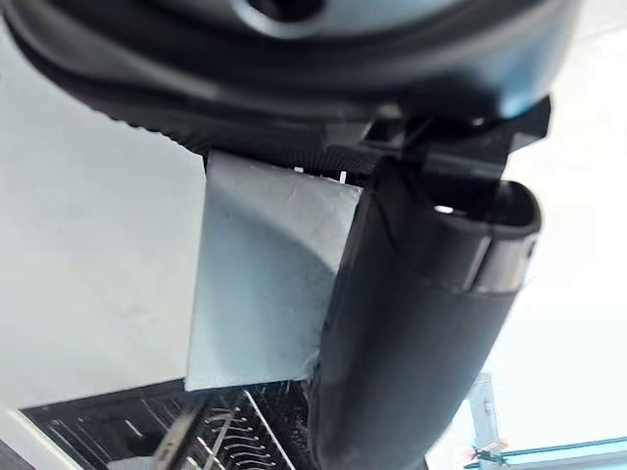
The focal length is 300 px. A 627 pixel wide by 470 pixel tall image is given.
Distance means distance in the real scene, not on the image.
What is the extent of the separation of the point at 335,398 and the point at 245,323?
1.33 inches

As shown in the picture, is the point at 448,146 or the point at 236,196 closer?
the point at 448,146

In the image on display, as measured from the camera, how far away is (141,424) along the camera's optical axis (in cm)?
48.8

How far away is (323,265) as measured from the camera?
0.091 m

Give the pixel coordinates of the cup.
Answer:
[265,274]

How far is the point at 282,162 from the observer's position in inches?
3.20

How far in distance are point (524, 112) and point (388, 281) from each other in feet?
0.127

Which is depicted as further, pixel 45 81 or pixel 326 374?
pixel 45 81

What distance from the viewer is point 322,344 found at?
0.268 feet

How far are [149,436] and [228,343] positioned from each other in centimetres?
57.3

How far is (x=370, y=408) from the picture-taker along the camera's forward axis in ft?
0.222

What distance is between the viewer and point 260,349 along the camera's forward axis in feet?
0.299

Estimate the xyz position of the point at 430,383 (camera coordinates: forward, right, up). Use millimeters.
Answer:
(61, 21, -28)

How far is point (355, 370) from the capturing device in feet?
0.222

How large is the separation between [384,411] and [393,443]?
0.010 metres

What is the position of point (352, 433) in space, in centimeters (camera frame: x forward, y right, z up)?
(7.2, 0.6, -4.6)

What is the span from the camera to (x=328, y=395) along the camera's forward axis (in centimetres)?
7.7

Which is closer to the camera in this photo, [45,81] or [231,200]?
[231,200]
